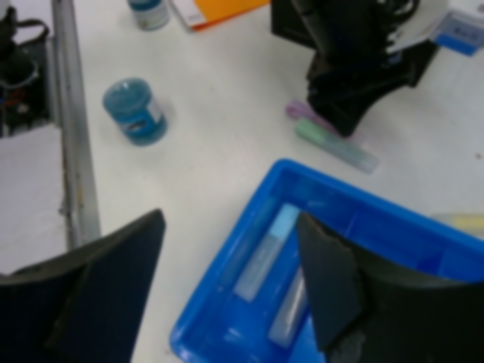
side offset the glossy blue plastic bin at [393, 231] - Right: 15.1 centimeters.
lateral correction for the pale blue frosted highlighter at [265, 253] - Right.
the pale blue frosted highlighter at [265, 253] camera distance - 32.2 centimeters.
